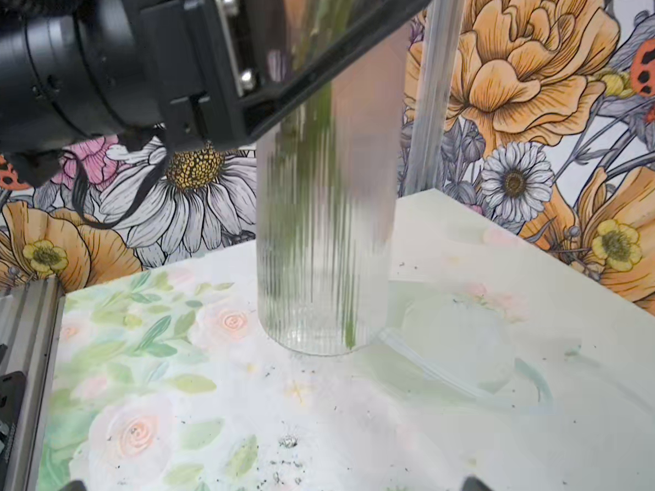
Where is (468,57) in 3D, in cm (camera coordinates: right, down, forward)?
(22.5, -28.7, 69.6)

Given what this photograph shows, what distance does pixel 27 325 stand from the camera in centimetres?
47.3

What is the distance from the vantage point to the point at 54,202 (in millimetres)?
527

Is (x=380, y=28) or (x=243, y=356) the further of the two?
(x=243, y=356)

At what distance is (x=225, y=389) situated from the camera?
39.4cm

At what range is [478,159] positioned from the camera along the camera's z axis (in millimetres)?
720

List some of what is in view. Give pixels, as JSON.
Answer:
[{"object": "clear ribbed glass vase", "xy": [325, 254]}]

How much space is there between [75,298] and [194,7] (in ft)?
1.81

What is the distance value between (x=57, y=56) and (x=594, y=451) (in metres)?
0.47

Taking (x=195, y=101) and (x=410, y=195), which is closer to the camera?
(x=195, y=101)

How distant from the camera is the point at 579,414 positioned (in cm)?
38.3

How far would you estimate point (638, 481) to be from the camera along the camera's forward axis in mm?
333

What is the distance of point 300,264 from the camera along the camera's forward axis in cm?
21.1

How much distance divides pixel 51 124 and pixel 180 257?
54.0 centimetres

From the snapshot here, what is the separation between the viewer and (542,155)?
2.018ft

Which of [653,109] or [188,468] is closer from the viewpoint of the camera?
[188,468]

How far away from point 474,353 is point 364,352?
123 mm

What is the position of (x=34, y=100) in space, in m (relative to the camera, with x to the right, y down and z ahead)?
(-0.125, -0.058, 0.147)
